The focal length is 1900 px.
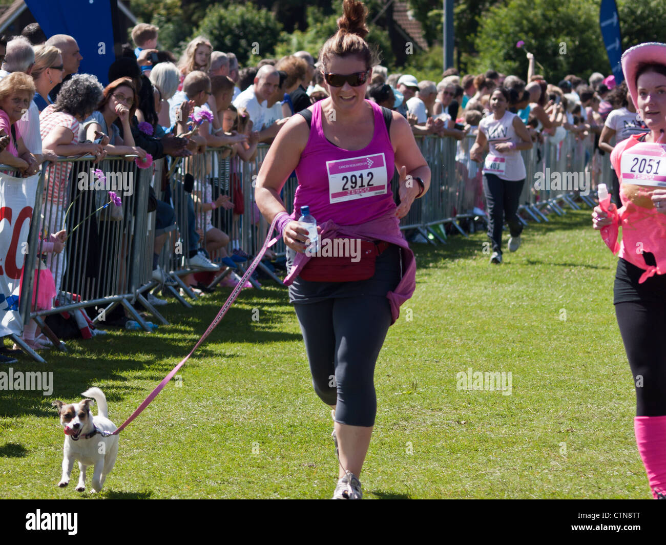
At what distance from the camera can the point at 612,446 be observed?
34.1ft

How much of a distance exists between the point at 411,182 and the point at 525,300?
1127cm

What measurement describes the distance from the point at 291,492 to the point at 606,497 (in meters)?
1.47

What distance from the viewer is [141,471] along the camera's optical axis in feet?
31.4

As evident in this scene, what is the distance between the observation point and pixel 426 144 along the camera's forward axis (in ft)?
93.5

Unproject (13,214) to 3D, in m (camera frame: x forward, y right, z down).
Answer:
(13.43, -2.27, -0.41)

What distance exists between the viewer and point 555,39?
2622 inches

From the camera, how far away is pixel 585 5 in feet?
228

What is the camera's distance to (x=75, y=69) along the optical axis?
17.3 m

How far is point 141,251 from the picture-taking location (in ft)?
55.9

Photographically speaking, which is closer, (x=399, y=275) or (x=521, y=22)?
(x=399, y=275)

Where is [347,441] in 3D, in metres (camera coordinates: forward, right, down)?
(8.43, 0.06, 0.75)

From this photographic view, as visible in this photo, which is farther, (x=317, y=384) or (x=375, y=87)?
(x=375, y=87)

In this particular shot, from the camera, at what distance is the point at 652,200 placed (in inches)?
335

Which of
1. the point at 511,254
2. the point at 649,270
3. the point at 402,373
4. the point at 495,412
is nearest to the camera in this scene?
the point at 649,270

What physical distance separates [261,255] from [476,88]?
26.7 m

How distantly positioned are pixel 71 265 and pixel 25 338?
919mm

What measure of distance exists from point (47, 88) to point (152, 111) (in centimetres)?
246

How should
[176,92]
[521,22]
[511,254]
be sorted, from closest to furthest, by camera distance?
[176,92] → [511,254] → [521,22]

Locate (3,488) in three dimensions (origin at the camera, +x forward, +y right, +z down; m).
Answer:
(8.90, -1.55, 1.02)

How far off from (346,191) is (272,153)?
0.42 meters

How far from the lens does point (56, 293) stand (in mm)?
14699

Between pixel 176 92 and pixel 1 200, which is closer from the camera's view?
pixel 1 200
